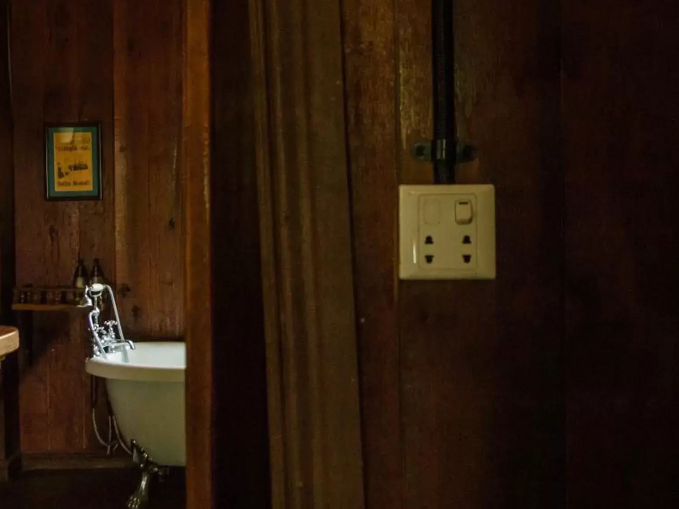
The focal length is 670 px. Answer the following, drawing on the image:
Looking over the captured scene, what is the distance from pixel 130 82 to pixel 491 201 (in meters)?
2.64

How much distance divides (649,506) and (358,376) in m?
0.34

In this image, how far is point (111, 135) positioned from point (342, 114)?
2.55m

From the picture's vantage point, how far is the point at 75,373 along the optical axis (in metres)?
3.02

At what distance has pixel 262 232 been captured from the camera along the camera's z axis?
0.75m

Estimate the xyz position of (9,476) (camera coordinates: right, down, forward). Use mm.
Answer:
(-1435, 964, 2896)

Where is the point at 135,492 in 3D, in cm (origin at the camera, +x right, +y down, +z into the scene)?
(-82, 95, 268)

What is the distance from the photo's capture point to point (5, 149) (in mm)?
2979

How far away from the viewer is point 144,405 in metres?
2.49

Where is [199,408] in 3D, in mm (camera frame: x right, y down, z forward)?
(-161, 176, 767)

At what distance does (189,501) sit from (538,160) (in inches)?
21.7

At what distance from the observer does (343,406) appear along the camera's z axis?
746 millimetres

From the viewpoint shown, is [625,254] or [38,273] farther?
[38,273]

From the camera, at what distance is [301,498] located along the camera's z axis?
75 cm

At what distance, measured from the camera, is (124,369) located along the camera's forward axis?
2.47 m

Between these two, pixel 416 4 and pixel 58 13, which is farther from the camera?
pixel 58 13

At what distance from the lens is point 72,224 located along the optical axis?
9.98ft

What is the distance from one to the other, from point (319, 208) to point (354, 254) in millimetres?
66

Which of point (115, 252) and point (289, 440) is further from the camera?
point (115, 252)

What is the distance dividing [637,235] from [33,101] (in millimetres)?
2917

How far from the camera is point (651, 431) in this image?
0.75 meters
